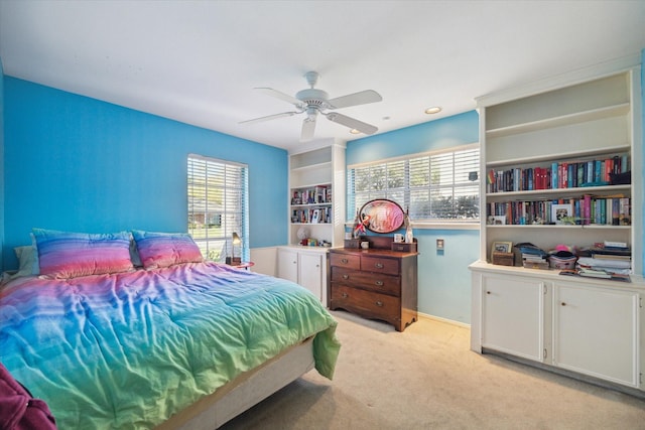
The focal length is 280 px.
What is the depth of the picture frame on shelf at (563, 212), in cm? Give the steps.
Endpoints: (551, 214), (572, 214)
Real size ≈ 18.5 cm
Size in pixels = 572 − 551 = 21 px
Distance from the camera = focal length × real size / size in pixels = 280 × 18.5 / 21 = 246.7 cm
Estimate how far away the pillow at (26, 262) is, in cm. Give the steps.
Endpoints: (26, 245), (26, 276)
Real size ≈ 25.6 cm
Size in pixels = 276 − 245 = 31 px
Distance from the camera = focal length × real size / size in pixels = 280 × 25.6 / 31 = 231.2 cm
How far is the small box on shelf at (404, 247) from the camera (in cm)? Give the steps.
Endpoints: (391, 246), (417, 247)
Real size ≈ 30.8 cm
Size in pixels = √((417 − 391)² + (247 − 246)²) = 26 px
Distance from the camera = focal length × real size / size in pixels = 280 × 30.8 / 26 = 331.7 cm
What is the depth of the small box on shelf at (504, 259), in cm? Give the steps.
Endpoints: (491, 258), (514, 259)
Real size ≈ 21.2 cm
Size in pixels = √((514 − 491)² + (259 − 258)²) = 23 px
Distance from the camera = focal length × real size / size in pixels = 280 × 21.2 / 23 = 258.1 cm
